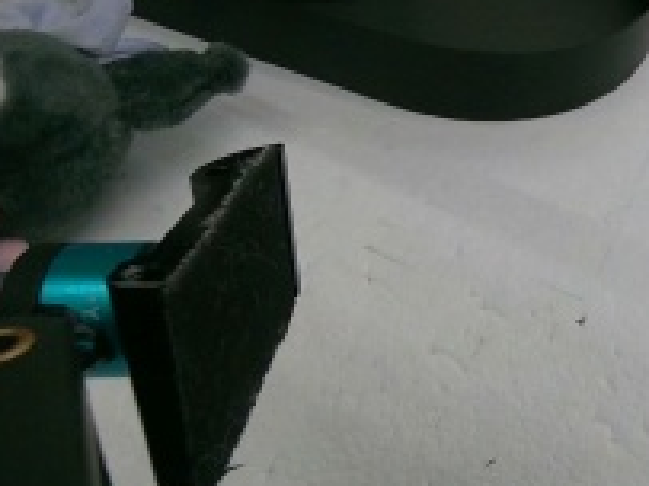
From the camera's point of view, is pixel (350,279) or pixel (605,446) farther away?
pixel (350,279)
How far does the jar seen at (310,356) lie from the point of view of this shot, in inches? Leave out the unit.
Not visible
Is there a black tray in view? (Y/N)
Y
